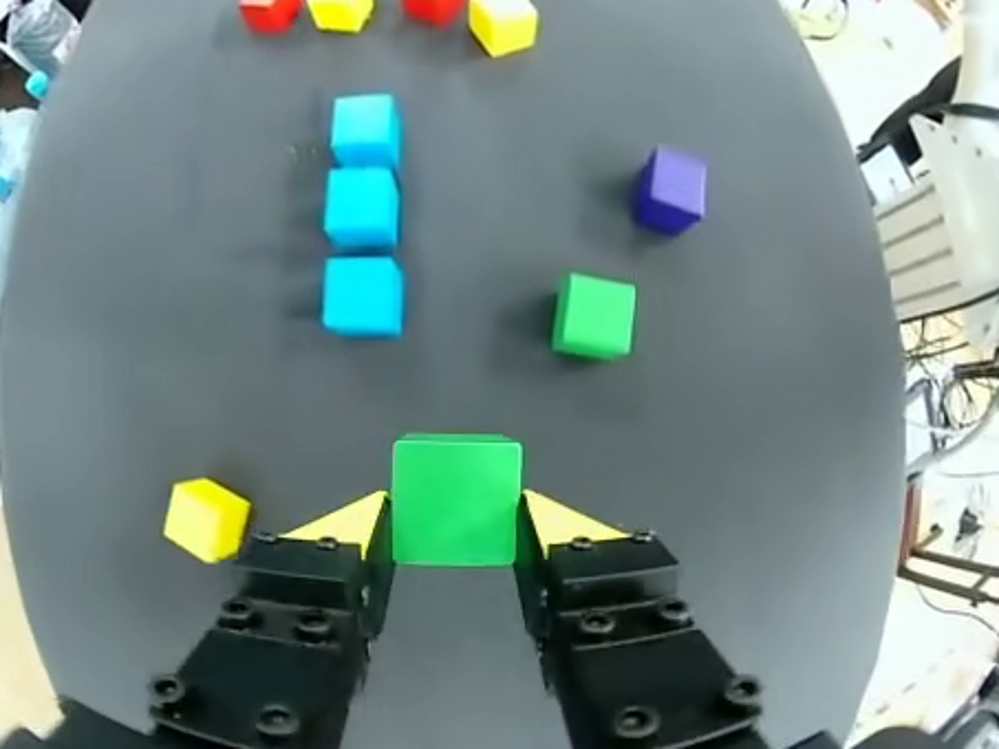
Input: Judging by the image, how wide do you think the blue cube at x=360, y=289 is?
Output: Looks like 0.034m.
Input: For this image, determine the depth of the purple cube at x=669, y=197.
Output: Somewhere near 0.201m.
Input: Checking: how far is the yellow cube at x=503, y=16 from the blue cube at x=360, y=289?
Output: They're about 0.176m apart.
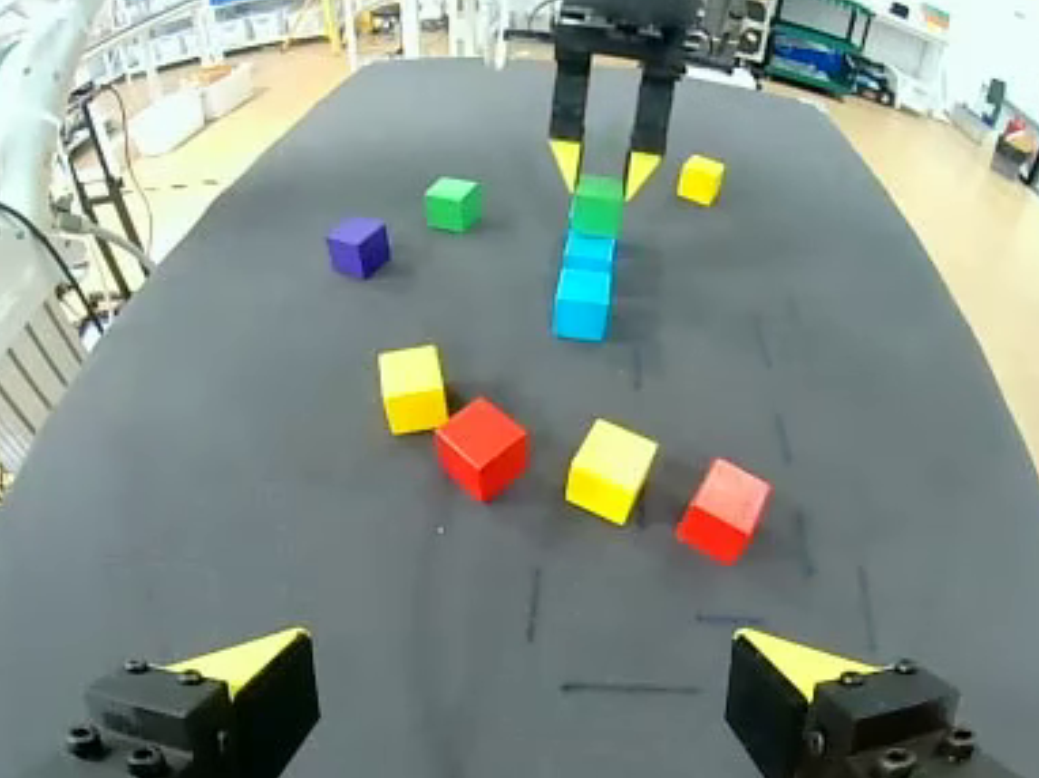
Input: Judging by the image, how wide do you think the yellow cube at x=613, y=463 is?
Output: Looks like 0.030m.
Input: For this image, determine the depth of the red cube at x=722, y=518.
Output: Somewhere near 0.233m.
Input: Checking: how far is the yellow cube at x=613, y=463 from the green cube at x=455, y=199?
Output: They're about 0.243m apart.
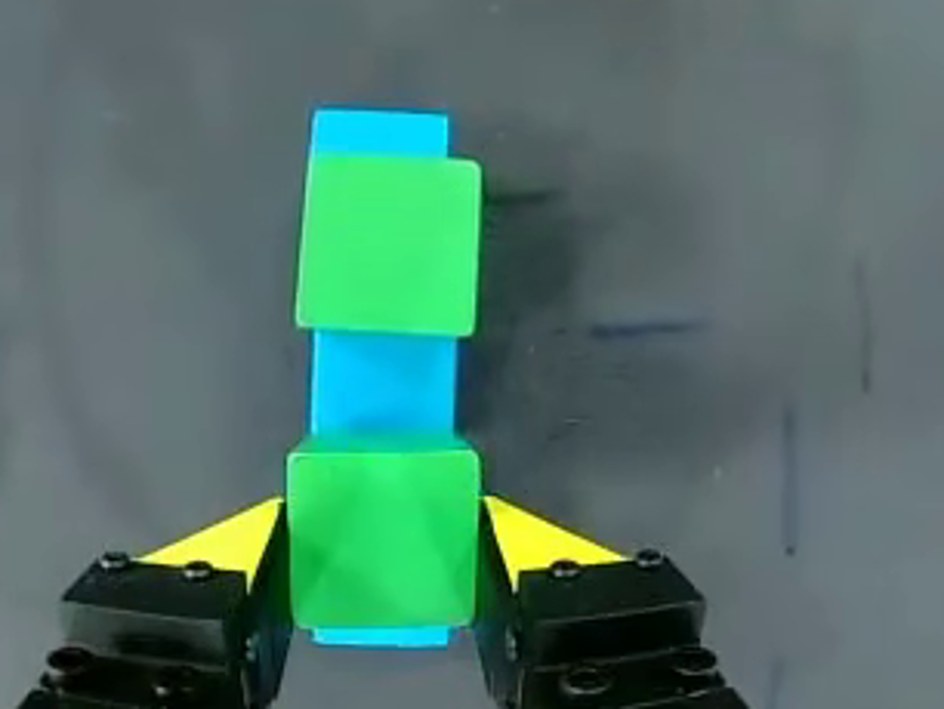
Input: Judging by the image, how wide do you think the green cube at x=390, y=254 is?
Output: Looks like 0.028m.
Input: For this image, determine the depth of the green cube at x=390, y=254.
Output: Somewhere near 0.105m.
